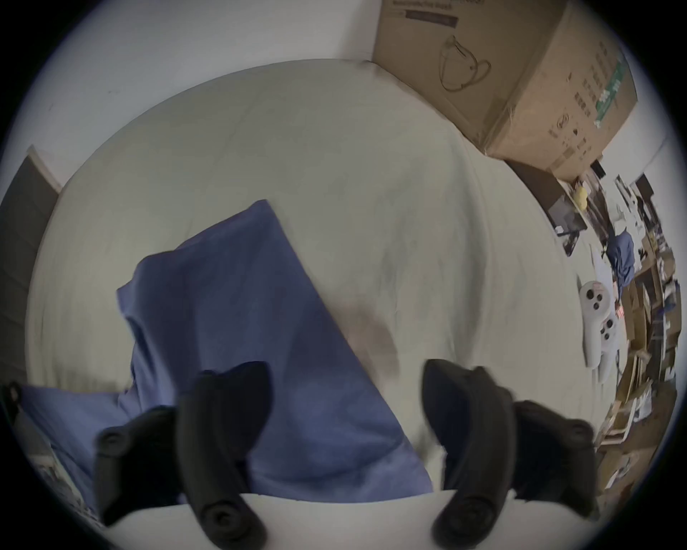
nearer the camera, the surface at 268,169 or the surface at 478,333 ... surface at 478,333
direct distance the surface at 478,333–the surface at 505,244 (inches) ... 4.3
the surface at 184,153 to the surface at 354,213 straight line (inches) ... 9.7
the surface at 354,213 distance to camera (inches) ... 6.3
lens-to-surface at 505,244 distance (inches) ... 6.7
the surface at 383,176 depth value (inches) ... 7.2
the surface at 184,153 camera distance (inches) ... 7.2
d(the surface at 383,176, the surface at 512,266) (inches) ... 6.3
